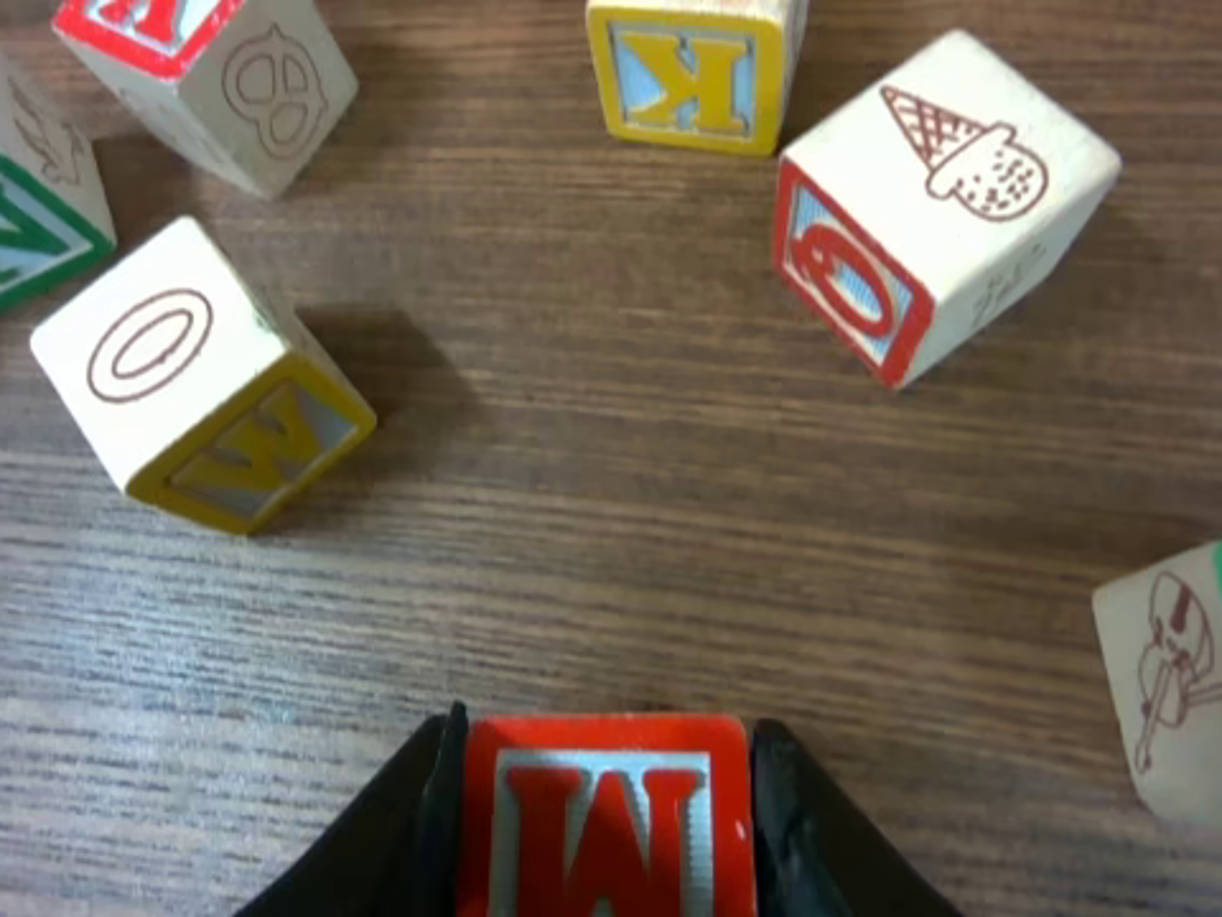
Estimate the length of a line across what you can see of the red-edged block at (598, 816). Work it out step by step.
Physical size ≈ 2.9 cm
Opposite edges: (464, 816), (752, 816)
Size in pixels = 752 - 464 = 288 px
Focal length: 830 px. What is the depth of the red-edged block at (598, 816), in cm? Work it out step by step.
Depth = focal length * physical size / size in pixels = 830 * 2.9 / 288 = 8.4 cm
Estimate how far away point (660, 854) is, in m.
0.081
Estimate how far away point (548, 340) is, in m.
0.138
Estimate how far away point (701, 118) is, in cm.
13.7
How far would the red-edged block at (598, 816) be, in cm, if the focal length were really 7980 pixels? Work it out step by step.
Depth = focal length * physical size / size in pixels = 7980 * 2.9 / 288 = 80.4 cm
